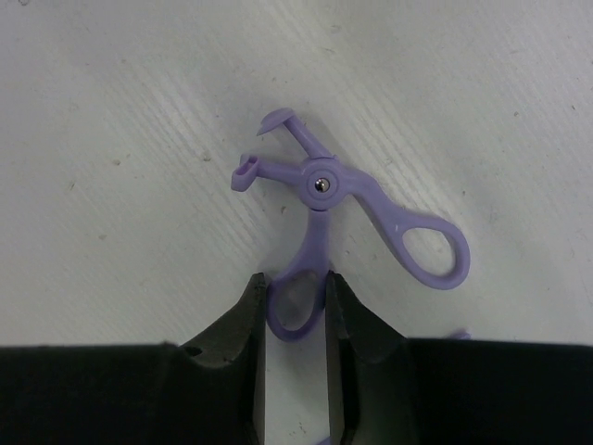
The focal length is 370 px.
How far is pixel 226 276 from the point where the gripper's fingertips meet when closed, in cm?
3.0

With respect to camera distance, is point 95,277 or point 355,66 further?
point 95,277

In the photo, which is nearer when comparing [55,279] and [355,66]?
[355,66]

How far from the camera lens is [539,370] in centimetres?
3.3

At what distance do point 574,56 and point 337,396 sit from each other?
0.142 m

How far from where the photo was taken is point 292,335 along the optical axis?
0.514 feet

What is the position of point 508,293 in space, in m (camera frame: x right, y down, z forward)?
(0.086, 0.028, 0.150)

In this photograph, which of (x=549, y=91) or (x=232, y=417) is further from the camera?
(x=549, y=91)

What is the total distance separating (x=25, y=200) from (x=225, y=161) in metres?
0.086

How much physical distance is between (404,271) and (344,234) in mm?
29

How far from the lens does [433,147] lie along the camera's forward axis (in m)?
0.138

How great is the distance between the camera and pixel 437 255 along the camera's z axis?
147 millimetres

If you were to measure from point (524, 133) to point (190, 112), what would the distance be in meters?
0.127

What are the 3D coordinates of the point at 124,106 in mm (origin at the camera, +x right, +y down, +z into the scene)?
(-68, -46, 139)

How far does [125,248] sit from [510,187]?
15.7 centimetres

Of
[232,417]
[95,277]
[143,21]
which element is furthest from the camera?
[95,277]

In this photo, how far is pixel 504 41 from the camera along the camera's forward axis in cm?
12.9

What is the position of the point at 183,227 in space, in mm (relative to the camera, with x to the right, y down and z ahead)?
(-48, 1, 149)

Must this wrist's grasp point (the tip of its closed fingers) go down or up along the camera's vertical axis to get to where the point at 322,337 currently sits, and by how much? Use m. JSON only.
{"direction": "down", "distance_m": 0.025}

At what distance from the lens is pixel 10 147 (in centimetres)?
14.4

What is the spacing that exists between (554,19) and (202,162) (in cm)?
13.7

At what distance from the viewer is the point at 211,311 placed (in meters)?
0.157

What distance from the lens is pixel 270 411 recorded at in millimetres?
167

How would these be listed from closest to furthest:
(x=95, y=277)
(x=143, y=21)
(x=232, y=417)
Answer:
(x=232, y=417)
(x=143, y=21)
(x=95, y=277)

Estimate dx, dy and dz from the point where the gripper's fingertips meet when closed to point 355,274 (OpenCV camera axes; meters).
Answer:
(0.024, -0.003, 0.002)

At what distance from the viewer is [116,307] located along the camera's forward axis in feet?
0.519

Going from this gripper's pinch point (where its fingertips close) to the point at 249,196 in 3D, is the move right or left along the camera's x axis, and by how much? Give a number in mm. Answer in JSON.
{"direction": "left", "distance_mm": 18}
